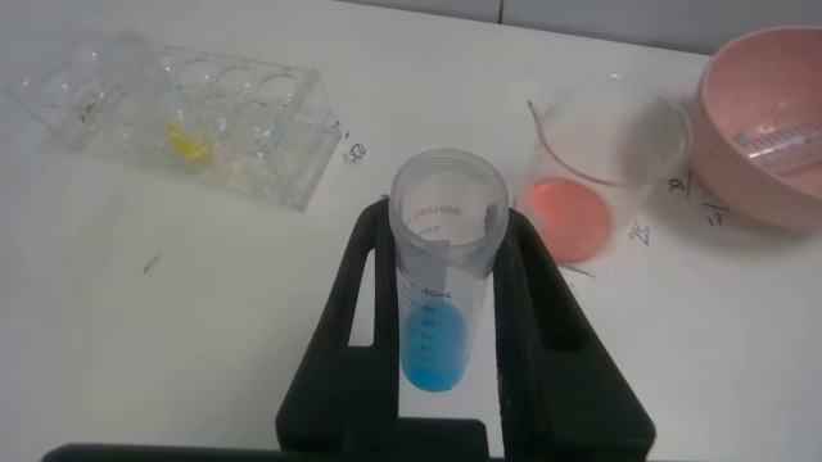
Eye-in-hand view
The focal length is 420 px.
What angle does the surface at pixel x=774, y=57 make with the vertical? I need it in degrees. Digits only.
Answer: 21
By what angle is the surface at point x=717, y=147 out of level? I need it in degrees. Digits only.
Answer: 77
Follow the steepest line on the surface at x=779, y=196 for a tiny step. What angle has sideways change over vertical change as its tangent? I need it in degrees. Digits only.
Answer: 17
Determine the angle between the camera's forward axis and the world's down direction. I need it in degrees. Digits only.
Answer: 28
